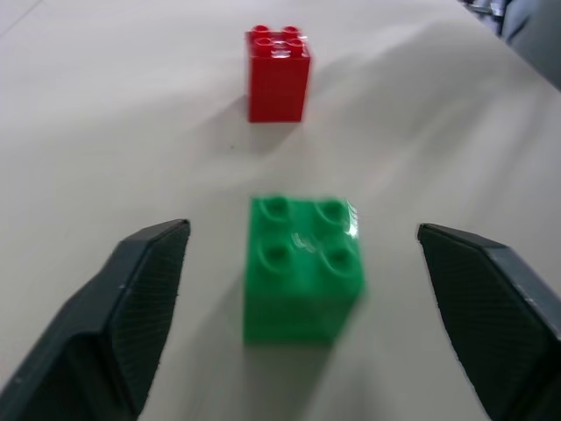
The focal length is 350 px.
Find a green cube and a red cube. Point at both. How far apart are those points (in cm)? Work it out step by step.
Green cube: pixel (301, 267), depth ≈ 9.2 cm
Red cube: pixel (278, 73), depth ≈ 17.7 cm
Offset across the image ≈ 8.6 cm
Depth offset = 17.7 − 9.2 = 8.5 cm
Straight-line distance = √(offset across the image² + depth offset²) = √(8.6² + 8.5²) = 12.1 cm
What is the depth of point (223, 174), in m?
0.168
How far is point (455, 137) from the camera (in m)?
0.196
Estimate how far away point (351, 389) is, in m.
0.103
